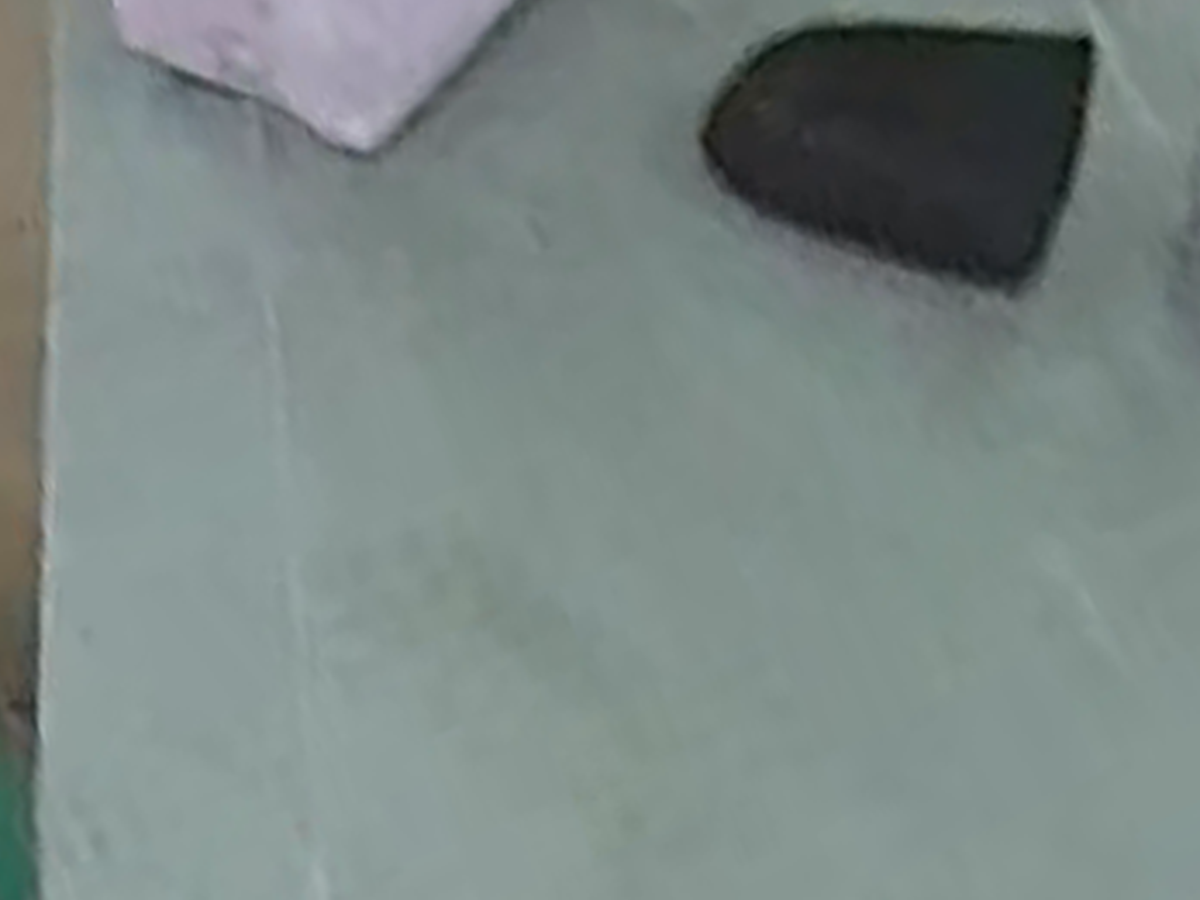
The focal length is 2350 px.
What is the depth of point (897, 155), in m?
0.689
